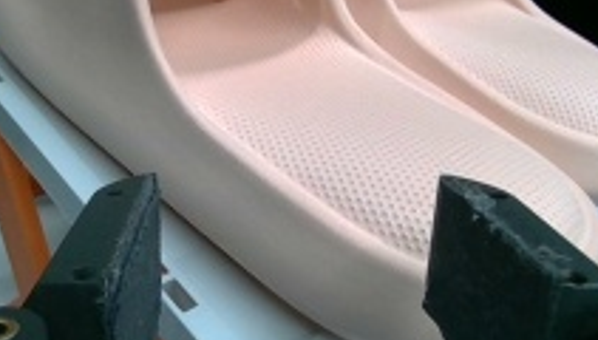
The direct distance between the pale shelf @ <211, 332> and the spot at <279, 60> works out to 0.092 metres.
The estimated distance from the spot at <89, 315> to the spot at <446, 4> is 0.244 metres.
The camera depth at the pale shelf @ <211, 332> is 0.138 metres.
Of the spot at <443, 239> and the spot at <446, 4>, the camera is farther from the spot at <446, 4>.
